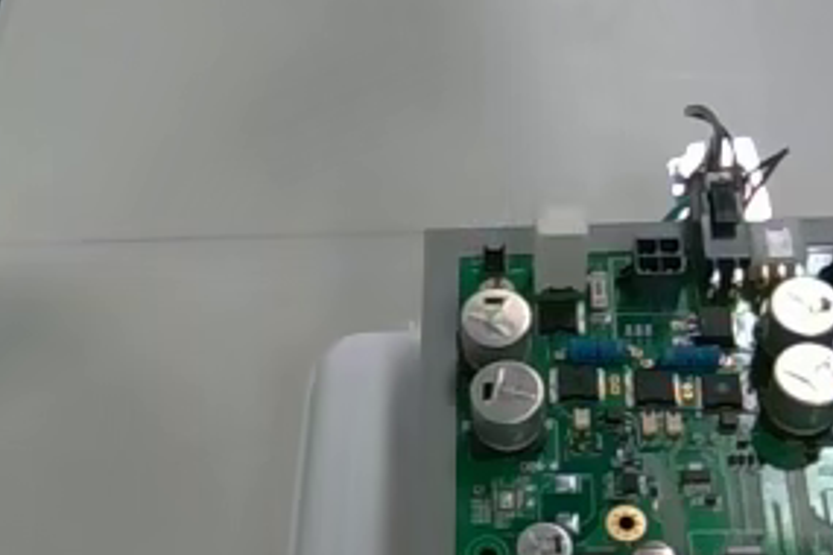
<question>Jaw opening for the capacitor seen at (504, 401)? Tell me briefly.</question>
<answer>I'd put it at 1.7 centimeters.</answer>
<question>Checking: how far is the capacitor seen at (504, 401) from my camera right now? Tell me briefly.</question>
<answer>The depth is 27.5 centimeters.</answer>
